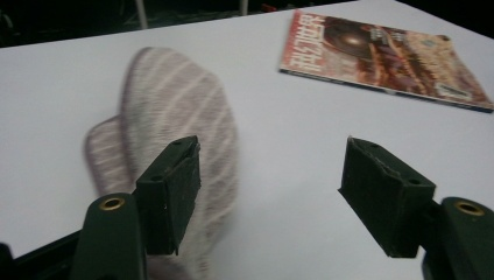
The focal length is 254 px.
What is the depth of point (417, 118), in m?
0.28
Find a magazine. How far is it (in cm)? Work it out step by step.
Pixel: (385, 52)
Endpoints: (287, 39), (473, 75)
Apparent size = √((473 − 287)² + (75 − 39)²) = 189 px
True size ≈ 26.5 cm
Distance from the camera = focal length × true size ÷ apparent size = 254 × 26.5 ÷ 189 = 35.6 cm
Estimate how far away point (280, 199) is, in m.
0.20
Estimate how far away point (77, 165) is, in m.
0.20
